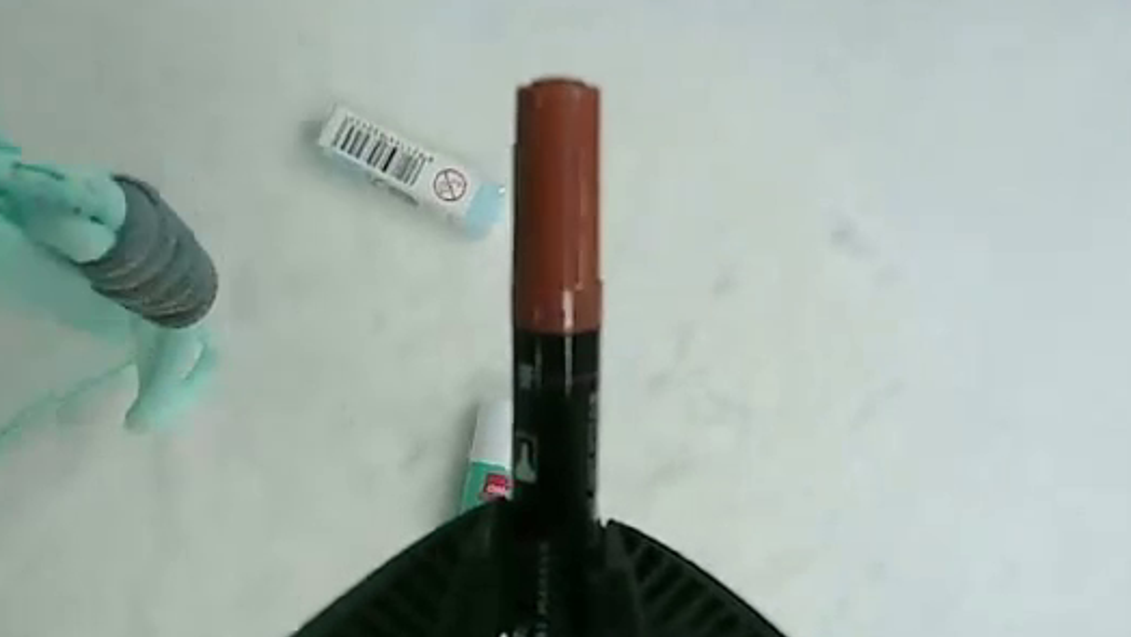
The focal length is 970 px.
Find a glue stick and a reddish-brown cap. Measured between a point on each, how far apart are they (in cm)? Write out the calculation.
Glue stick: pixel (491, 454), depth ≈ 30.6 cm
Reddish-brown cap: pixel (557, 290), depth ≈ 11.9 cm
Difference in the image plane ≈ 4.3 cm
Depth difference = 30.6 − 11.9 = 18.7 cm
Straight-line distance = √(difference in the image plane² + depth difference²) = √(4.3² + 18.7²) = 19.2 cm
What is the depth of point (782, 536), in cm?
32.2
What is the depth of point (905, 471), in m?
0.332
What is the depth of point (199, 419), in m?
0.292
